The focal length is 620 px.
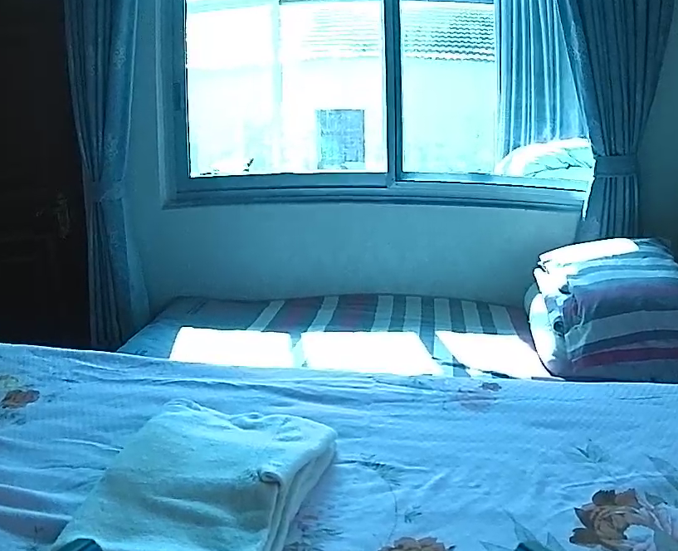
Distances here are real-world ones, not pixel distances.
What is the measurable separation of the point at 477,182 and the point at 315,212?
599 millimetres

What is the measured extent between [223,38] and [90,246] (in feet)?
3.141

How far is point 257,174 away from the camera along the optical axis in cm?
235.0

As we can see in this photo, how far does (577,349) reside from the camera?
149.8cm

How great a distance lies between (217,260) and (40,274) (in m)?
0.810

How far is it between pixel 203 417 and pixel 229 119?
6.331ft

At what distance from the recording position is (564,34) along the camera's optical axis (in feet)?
6.561

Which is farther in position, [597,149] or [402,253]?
[402,253]

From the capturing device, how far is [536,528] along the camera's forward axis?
48.5 cm

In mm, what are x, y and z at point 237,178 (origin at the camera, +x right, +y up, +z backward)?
(-381, 377, -2354)

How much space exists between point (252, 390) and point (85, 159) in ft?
5.729

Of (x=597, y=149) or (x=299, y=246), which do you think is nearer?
(x=597, y=149)

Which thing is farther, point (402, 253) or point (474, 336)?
point (402, 253)

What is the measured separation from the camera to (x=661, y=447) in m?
0.610

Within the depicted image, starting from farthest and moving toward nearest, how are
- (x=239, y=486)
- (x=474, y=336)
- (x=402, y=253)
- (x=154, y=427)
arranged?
(x=402, y=253)
(x=474, y=336)
(x=154, y=427)
(x=239, y=486)

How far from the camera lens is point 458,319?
80.65 inches

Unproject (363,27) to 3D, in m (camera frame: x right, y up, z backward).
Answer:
(0.098, 0.941, -2.218)

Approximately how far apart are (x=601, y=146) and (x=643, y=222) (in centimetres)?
31.8

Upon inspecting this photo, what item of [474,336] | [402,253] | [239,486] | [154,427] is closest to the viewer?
[239,486]

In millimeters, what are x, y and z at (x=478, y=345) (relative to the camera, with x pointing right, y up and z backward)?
(409, -197, -1793)

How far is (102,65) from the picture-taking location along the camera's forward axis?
2.106 metres

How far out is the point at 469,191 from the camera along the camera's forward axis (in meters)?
2.216

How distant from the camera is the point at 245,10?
2264 mm
